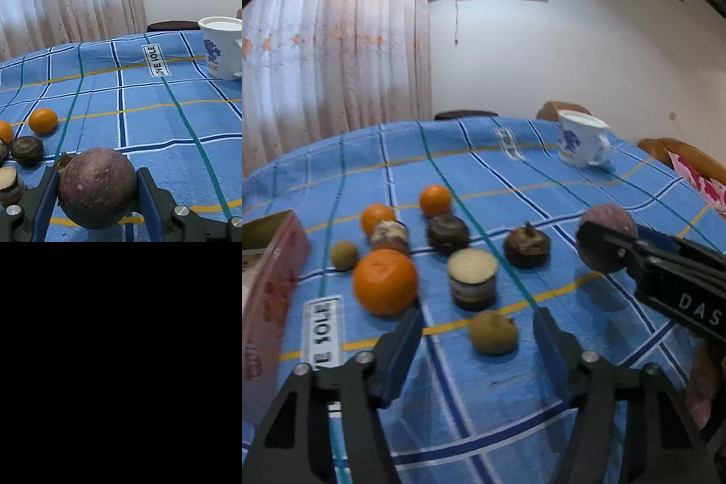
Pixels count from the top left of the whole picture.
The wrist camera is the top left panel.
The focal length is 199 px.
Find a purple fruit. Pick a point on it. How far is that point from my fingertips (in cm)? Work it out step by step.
Where the fingertips would meet: pixel (97, 175), depth: about 12.9 cm
Purple fruit: pixel (98, 187), depth: about 9.5 cm
Ahead = object depth - fingertip depth = 9.5 - 12.9 = -3.4 cm
Right of the fingertips: about 0.0 cm
Down from the fingertips: about -0.3 cm
Distance = sqrt(ahead^2 + right^2 + down^2) = sqrt((-3.4)^2 + 0.0^2 + (-0.3)^2) = 3.4 cm
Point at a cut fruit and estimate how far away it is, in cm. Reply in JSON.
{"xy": [6, 184], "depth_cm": 15.7}
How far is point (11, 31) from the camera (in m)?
1.18
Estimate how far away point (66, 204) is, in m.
0.10
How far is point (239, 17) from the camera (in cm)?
100.3
